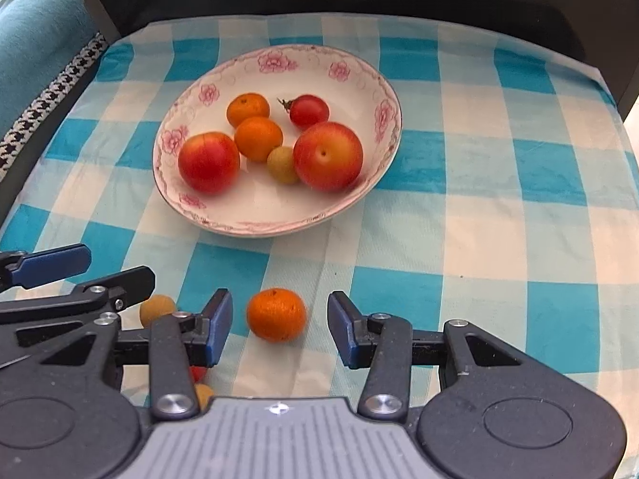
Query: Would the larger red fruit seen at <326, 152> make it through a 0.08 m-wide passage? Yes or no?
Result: Yes.
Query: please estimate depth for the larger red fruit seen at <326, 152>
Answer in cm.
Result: The camera is separated from the larger red fruit seen at <326, 152> by 20.5 cm.
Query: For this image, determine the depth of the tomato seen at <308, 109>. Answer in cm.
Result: From where the picture was taken, the tomato seen at <308, 109> is about 25.3 cm away.
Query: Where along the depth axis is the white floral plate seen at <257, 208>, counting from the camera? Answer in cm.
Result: Measured from the camera, the white floral plate seen at <257, 208> is 24.5 cm away.
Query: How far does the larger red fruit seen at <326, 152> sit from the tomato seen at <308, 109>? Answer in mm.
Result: The 3D distance between the tomato seen at <308, 109> and the larger red fruit seen at <326, 152> comes to 64 mm.
